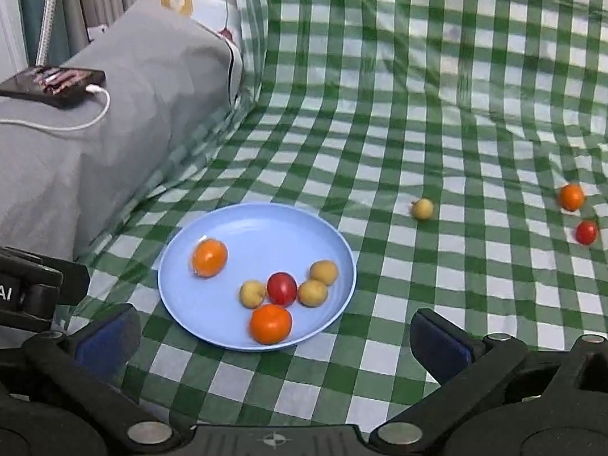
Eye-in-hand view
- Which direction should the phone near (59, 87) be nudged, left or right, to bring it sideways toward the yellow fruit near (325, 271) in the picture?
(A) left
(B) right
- B
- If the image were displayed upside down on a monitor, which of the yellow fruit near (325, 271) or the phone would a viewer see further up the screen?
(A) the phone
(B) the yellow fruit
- B
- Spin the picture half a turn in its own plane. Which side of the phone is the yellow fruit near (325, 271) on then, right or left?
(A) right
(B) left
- B
